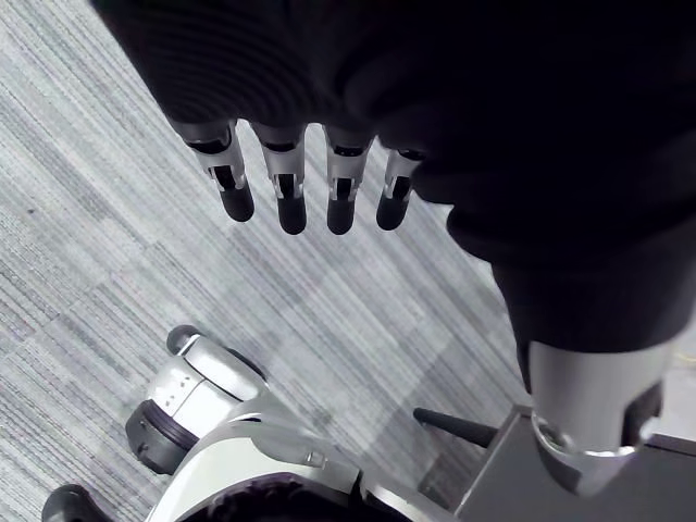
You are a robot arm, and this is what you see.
How long would a straight line from the surface at [462, 285] to the surface at [430, 251] be, in centimetres?
The straight-line distance between the surface at [462, 285] and the surface at [430, 251] is 12.5 cm.
What's the distance from my viewpoint to the surface at [359, 98], in centimetres?
The camera sees the surface at [359, 98] at a depth of 6.0 cm.
Okay, the surface at [253, 48] versus the surface at [430, 251]: which one's closer to the camera?
In the comparison between the surface at [253, 48] and the surface at [430, 251], the closer to the camera is the surface at [253, 48].
